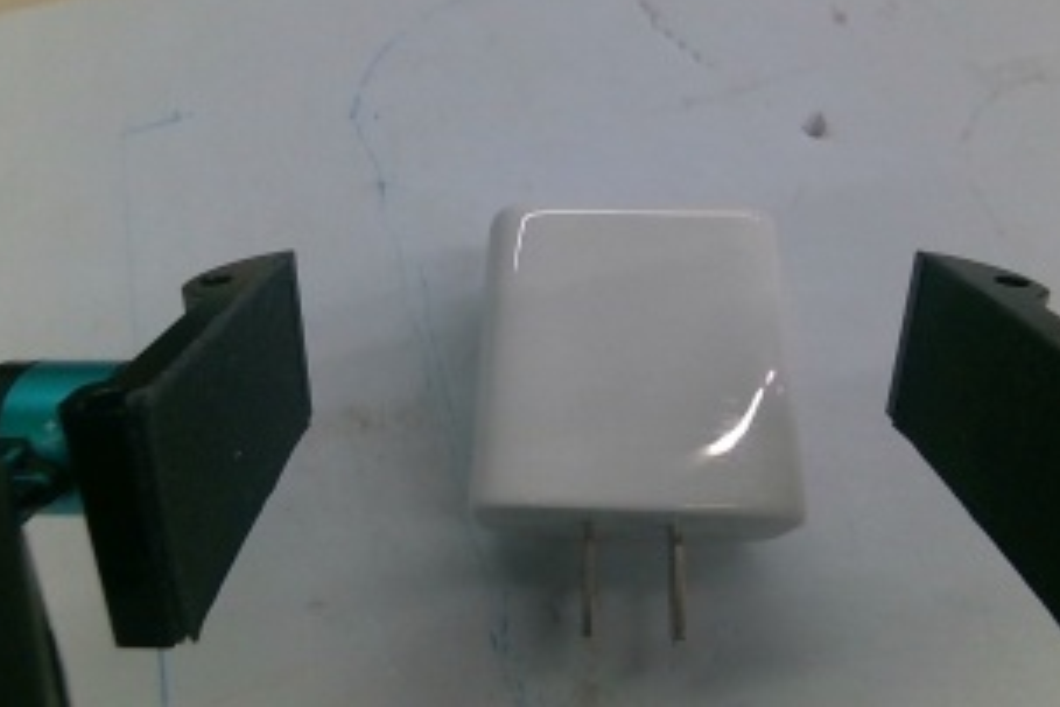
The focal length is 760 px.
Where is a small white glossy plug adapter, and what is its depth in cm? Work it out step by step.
Position in the image: (641, 372)
Edges: (477, 423), (795, 423)
Span in the image = 795 - 477 = 318 px
True span ~ 4.4 cm
Distance from the camera = focal length * true span / span in the image = 760 * 4.4 / 318 = 10.5 cm
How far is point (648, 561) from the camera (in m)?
0.124
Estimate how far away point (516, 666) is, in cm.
11.8
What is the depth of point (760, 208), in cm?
15.2
